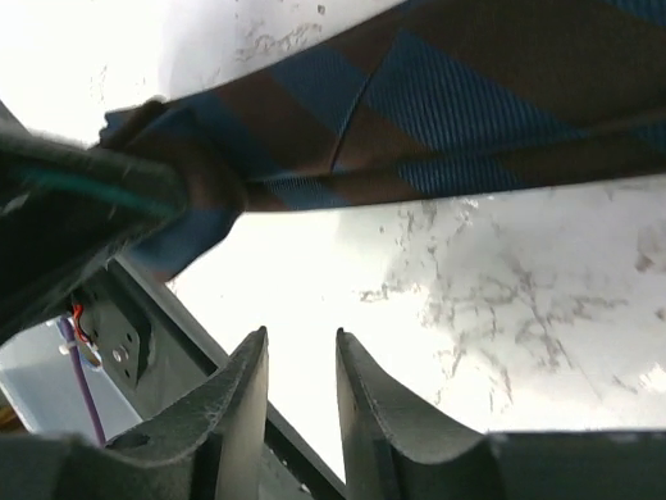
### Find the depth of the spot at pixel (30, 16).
0.268 meters

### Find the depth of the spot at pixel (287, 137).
0.150 meters

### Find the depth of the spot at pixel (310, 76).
0.141 meters

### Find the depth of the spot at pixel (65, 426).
0.544 meters

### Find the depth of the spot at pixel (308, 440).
0.230 meters

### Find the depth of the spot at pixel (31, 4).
0.262 meters

